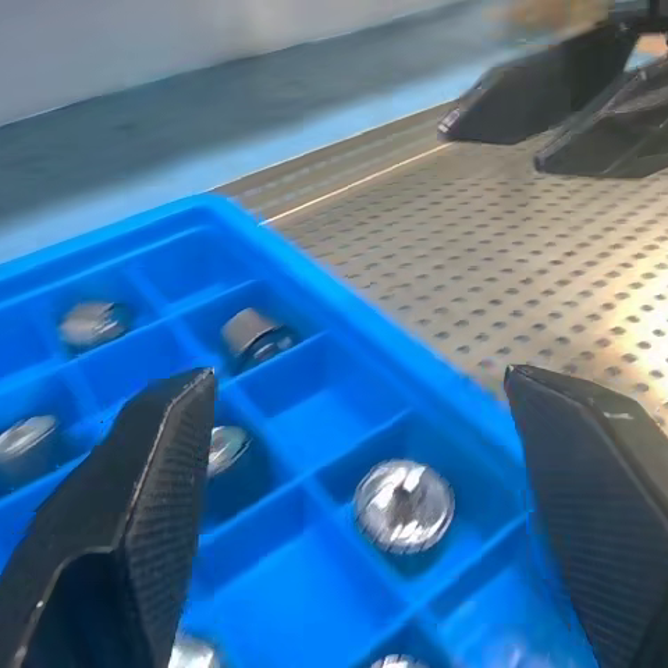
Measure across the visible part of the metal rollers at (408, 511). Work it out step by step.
Real span ≈ 3.3 cm
Endpoints: (367, 475), (440, 539)
Span in the image = √((440 − 367)² + (539 − 475)²) = 97 px
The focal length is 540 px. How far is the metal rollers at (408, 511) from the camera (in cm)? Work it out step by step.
Depth = focal length × real span ÷ span in the image = 540 × 3.3 ÷ 97 = 18.4 cm
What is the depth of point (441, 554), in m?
0.191
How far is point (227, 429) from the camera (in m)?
0.215
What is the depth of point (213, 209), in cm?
29.6
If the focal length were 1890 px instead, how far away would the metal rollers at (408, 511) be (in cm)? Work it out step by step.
Depth = focal length × real span ÷ span in the image = 1890 × 3.3 ÷ 97 = 64.3 cm
